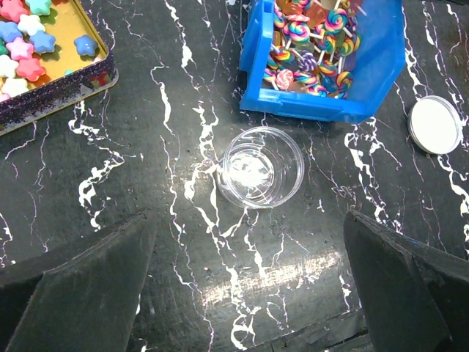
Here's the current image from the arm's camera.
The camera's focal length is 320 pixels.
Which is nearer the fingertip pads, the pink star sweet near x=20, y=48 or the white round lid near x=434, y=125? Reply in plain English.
Comparing the pink star sweet near x=20, y=48 with the white round lid near x=434, y=125, the fingertips are nearer to the pink star sweet.
